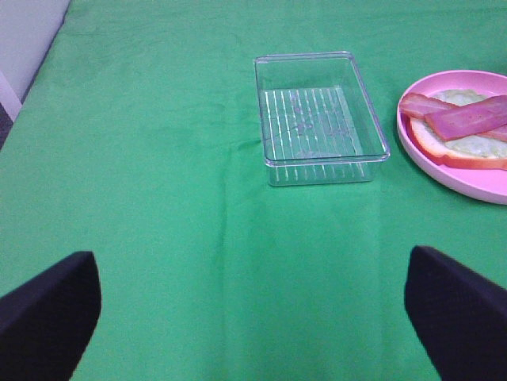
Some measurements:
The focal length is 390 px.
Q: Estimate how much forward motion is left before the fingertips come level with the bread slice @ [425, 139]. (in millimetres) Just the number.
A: 339
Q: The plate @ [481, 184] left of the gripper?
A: nope
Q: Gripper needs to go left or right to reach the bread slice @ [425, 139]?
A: right
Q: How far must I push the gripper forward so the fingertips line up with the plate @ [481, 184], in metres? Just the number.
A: 0.30
